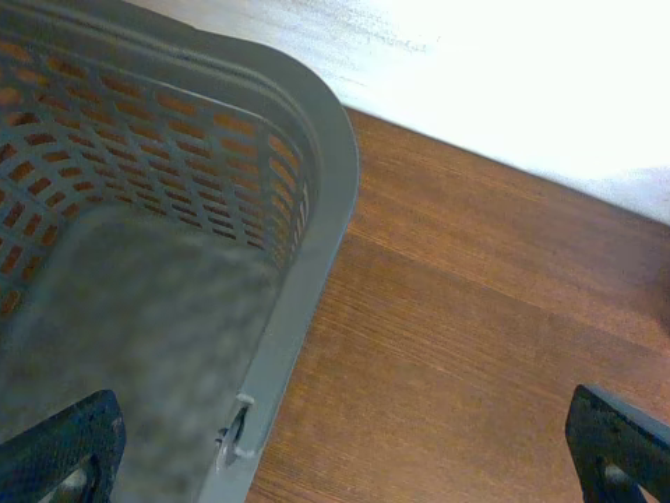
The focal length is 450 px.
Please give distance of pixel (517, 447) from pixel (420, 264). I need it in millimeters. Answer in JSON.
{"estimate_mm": 204}
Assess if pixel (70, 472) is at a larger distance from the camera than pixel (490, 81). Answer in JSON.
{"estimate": false}
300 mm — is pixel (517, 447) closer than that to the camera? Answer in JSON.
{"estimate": false}
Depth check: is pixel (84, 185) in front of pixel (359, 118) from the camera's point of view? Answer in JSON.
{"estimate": true}
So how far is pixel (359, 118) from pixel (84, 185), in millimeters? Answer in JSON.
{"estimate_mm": 303}
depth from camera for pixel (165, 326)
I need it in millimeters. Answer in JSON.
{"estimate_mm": 432}
